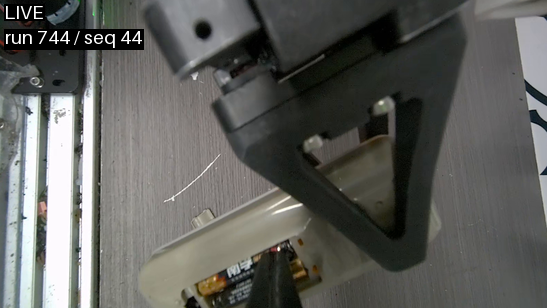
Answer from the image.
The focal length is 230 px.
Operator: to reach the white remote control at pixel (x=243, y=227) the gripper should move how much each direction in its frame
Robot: left: 0.011m / up: 0.012m / forward: 0.007m
